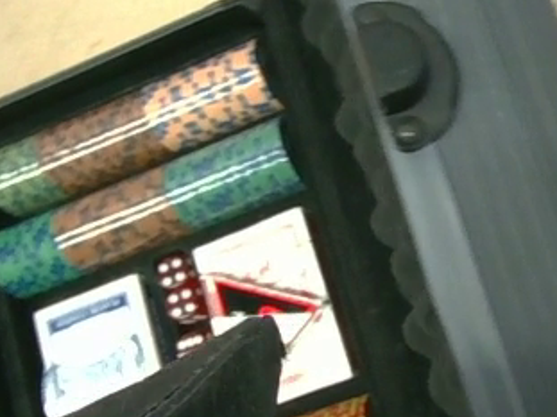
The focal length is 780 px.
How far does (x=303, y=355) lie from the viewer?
39.4cm

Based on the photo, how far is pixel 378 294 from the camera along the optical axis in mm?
356

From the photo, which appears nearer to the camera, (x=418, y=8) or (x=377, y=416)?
(x=418, y=8)

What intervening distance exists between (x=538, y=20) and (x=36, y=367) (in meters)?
0.370

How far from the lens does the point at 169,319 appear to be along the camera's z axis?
1.446 ft

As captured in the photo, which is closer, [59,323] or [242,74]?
[242,74]

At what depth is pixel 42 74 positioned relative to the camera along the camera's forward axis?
0.529 metres

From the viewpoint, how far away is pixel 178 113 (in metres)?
0.430

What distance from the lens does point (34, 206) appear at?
1.546 ft

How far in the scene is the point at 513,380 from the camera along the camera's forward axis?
0.454ft

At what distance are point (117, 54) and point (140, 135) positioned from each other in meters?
0.044

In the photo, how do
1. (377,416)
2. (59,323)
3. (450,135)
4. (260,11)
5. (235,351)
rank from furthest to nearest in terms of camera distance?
(59,323) > (260,11) > (377,416) > (450,135) > (235,351)

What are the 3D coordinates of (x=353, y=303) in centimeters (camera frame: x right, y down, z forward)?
(3.6, 4.4, 36.6)

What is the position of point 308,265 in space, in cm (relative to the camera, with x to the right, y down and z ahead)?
(1.6, 2.9, 39.9)

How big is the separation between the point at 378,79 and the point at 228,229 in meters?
0.285

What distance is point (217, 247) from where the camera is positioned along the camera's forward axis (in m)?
0.425

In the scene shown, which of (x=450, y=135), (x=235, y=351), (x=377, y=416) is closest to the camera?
(x=235, y=351)

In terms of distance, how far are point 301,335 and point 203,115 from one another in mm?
126

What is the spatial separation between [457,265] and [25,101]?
36.7cm

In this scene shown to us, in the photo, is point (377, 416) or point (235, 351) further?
point (377, 416)

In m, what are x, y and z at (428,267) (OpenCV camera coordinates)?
(0.028, 0.011, 0.145)

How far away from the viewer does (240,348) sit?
0.418 ft

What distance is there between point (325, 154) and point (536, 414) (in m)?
0.250
